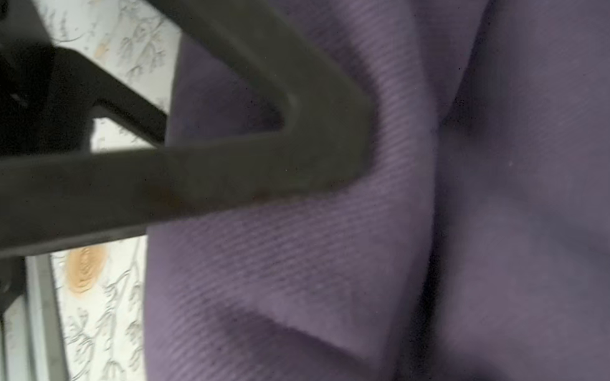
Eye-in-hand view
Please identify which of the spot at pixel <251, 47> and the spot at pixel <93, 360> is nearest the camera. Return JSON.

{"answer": "spot at pixel <251, 47>"}

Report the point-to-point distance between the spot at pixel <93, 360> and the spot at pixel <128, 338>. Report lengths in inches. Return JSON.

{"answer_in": 1.1}

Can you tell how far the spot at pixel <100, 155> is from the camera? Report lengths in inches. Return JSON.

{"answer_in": 2.0}

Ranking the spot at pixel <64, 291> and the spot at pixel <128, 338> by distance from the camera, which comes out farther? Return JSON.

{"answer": "spot at pixel <64, 291>"}

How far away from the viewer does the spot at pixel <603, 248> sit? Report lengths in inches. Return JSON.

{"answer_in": 3.2}

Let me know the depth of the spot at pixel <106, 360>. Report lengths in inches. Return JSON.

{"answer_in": 7.3}

